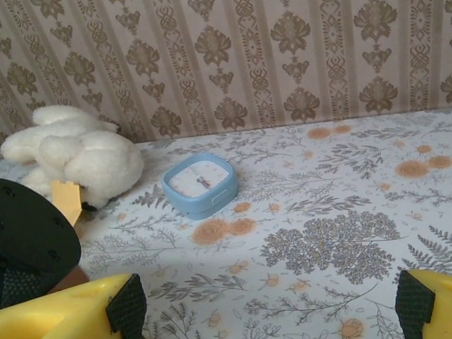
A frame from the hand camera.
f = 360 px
Right now, the blue clock at [198, 185] is 41cm from the gripper tips.
